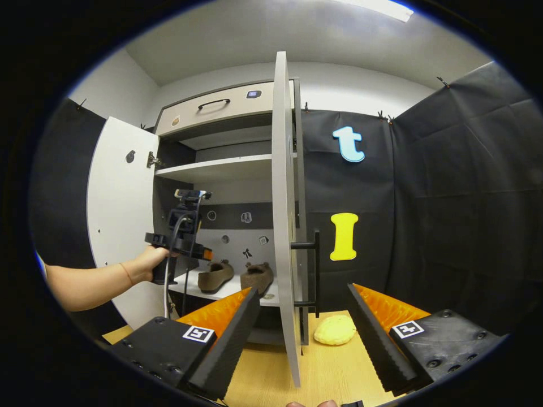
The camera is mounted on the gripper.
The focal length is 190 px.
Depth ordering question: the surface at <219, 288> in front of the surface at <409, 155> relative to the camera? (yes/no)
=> Yes.
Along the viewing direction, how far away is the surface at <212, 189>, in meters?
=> 0.810 meters.
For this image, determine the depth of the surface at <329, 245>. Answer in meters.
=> 1.000 meters.
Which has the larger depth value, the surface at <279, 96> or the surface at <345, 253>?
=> The surface at <345, 253>.
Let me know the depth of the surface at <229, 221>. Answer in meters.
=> 0.783 meters.
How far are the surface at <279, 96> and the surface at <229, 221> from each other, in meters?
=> 0.665 meters.
